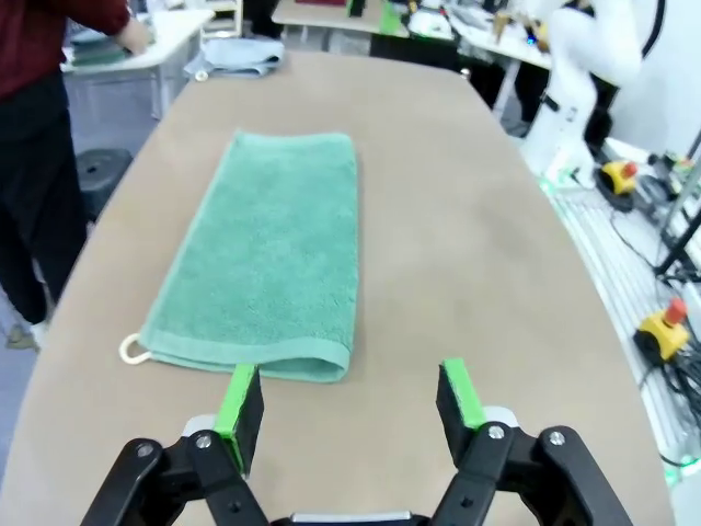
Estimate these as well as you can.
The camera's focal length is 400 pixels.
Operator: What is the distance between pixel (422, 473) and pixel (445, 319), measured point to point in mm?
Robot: Just about 151 mm.
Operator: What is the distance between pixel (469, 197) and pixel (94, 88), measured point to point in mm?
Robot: Just about 3357 mm.
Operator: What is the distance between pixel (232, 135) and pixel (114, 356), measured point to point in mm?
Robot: Just about 367 mm.
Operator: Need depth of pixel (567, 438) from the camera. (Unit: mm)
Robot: Roughly 91 mm from the viewpoint.
